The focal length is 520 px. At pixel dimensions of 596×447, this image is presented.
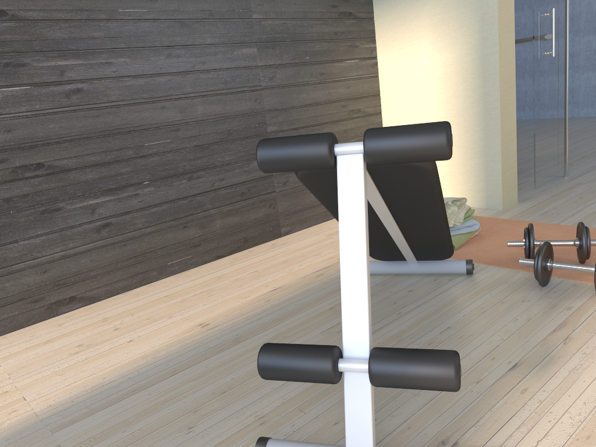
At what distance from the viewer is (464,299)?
199 cm

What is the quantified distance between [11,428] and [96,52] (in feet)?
5.24

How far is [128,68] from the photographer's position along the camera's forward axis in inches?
95.7

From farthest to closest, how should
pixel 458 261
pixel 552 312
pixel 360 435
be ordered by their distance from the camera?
pixel 458 261, pixel 552 312, pixel 360 435

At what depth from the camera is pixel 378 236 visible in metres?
1.84

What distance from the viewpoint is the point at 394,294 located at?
2.12 m

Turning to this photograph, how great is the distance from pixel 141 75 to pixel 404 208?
1.58 m

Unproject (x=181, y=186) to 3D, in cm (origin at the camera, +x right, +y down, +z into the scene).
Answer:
(-60, -19, 268)

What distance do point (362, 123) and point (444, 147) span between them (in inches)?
100

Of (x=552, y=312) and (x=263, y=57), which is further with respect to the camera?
(x=263, y=57)

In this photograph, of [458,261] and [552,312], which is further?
[458,261]

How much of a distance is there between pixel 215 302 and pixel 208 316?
0.47 feet

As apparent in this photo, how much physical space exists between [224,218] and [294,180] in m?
0.55

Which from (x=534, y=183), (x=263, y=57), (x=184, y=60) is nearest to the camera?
(x=184, y=60)

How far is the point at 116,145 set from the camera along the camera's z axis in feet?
7.98

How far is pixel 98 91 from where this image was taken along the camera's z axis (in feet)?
7.71

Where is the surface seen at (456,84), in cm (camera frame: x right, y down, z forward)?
(98, -86, 318)

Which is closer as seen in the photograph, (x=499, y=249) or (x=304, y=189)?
(x=499, y=249)

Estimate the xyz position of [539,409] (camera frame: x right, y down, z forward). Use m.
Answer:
(0.61, 0.47, 1.30)

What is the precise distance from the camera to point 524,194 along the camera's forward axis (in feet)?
11.4

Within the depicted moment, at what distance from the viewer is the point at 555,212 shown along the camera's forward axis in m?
2.98

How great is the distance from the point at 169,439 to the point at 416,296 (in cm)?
111

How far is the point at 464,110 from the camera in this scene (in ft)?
10.4
